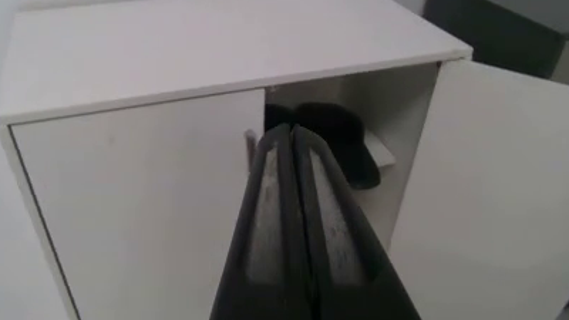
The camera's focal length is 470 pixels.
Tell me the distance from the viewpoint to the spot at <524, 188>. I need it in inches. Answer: 22 inches
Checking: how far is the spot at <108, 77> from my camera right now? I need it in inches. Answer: 16 inches
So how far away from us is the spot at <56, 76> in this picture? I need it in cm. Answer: 42 centimeters
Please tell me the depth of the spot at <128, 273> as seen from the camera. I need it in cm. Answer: 52 centimeters
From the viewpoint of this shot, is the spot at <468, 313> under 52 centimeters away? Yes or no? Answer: no
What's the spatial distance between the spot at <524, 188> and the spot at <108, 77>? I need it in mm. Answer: 474 millimeters
